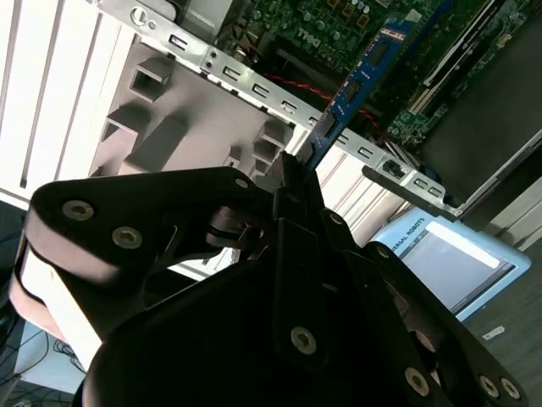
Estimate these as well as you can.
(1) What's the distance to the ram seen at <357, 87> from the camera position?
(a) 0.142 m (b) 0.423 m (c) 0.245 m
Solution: (a)
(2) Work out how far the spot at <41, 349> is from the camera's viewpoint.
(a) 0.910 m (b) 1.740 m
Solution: (b)
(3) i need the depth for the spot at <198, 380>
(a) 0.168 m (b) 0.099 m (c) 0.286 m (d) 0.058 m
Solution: (d)
